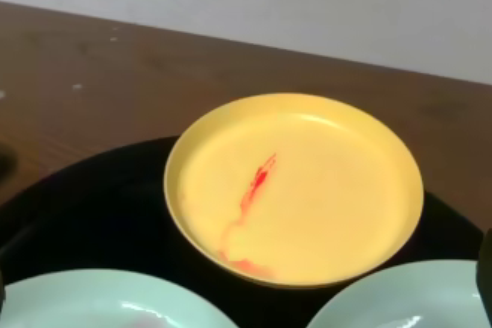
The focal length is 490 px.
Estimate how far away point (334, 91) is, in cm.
53.5
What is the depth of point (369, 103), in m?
0.52
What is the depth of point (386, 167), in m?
0.36
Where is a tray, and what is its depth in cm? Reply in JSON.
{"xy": [88, 221], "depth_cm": 34.3}
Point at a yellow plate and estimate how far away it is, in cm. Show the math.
Position in the image: (294, 179)
Edge pixels: (166, 190), (422, 190)
Span in the image = 422 - 166 = 256 px
Physical span ~ 17.6 cm
Distance = focal length * physical span / span in the image = 490 * 17.6 / 256 = 33.7 cm
